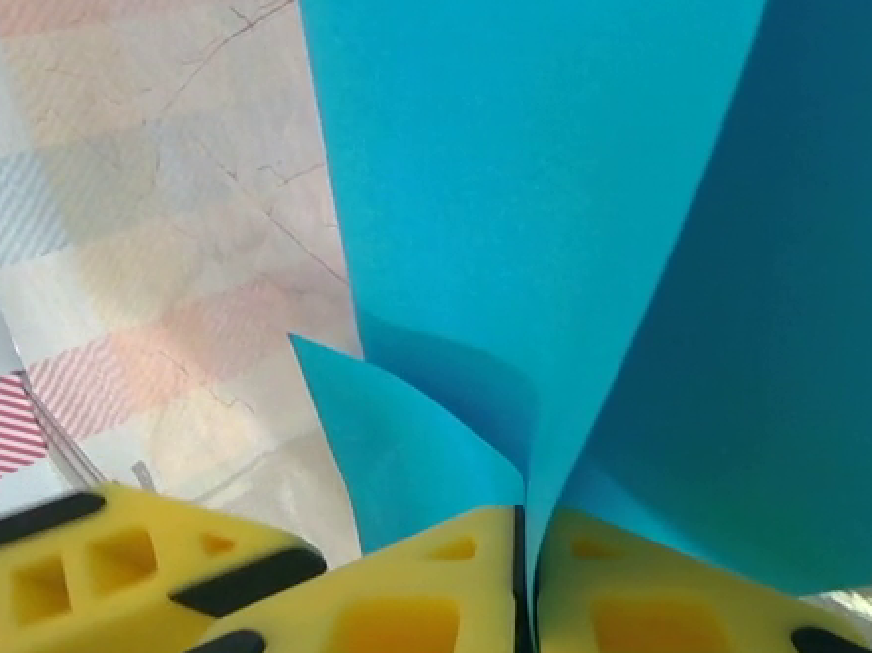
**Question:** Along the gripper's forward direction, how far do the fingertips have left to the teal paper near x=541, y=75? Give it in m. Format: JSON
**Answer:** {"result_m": 0.021}

